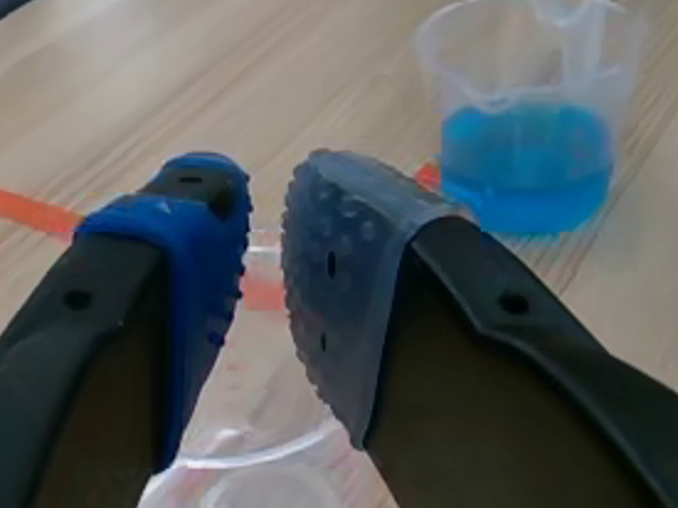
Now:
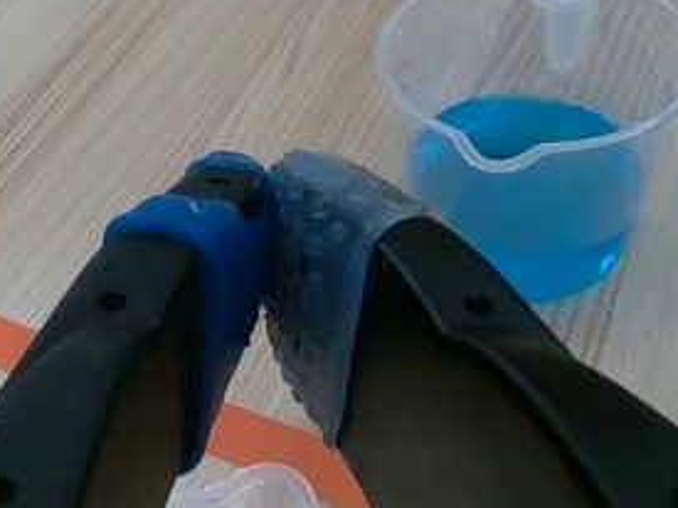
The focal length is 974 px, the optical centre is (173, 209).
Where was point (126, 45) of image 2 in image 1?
[241, 73]
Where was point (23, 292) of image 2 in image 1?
hidden
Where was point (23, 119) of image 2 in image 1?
[156, 116]
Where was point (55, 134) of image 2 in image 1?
[179, 126]
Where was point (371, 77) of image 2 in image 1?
[427, 100]
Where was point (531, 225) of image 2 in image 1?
[517, 162]
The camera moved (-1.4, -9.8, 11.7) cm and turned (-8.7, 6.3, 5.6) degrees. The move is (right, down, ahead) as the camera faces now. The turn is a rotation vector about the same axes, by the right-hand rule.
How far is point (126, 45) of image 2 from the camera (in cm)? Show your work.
In image 1: (241, 73)
Lens distortion: small
Without the rotation = (241, 73) rotated by (8.7, -6.3, -5.6) degrees = (113, -83)
Disparity in y = -83 - 45 = -128 px
Pixels from centre = -83 - 209 = -292 px
Depth = (focal length * move down - pixels from centre * move ahead) / disparity = (974 * (-9.8) - (-292) * 11.7) / (-128) = (-9545.2 - (-3416.4)) / (-128) = -6128.8 / (-128) = 47.9 cm
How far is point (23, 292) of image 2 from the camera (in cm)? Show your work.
In image 1: hidden, so can't triangulate
Estimated depth: about 37.6 cm
